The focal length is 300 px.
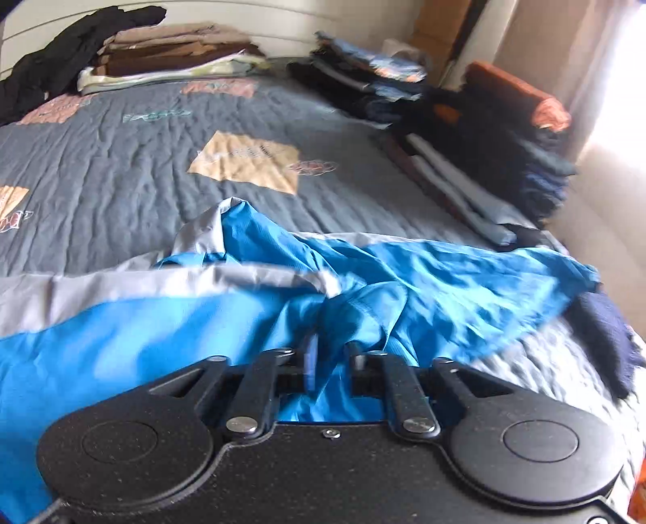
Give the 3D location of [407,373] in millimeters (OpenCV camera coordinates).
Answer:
(24, 33, 86)

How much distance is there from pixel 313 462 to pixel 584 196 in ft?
4.92

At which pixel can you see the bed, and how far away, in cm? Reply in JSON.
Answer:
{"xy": [121, 173], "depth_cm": 36.0}

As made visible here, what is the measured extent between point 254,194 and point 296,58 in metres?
1.25

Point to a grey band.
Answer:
[161, 286]

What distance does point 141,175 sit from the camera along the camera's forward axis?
1.216 ft

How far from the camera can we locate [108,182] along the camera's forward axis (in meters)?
0.34

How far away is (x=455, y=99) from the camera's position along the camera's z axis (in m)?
0.58

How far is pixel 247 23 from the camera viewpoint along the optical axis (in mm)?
1023

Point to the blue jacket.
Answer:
(404, 282)

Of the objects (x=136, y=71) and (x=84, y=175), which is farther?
(x=136, y=71)

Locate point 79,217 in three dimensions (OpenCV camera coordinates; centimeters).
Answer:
(-31.9, -6.2, 28.0)

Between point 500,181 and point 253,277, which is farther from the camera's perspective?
point 500,181

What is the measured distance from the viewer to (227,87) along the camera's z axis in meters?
0.75

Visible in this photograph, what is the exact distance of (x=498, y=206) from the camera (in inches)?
19.79

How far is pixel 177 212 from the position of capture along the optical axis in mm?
344

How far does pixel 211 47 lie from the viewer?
79.0 cm

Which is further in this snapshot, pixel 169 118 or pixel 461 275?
pixel 169 118

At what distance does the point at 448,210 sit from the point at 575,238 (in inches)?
38.66

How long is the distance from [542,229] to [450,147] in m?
0.28
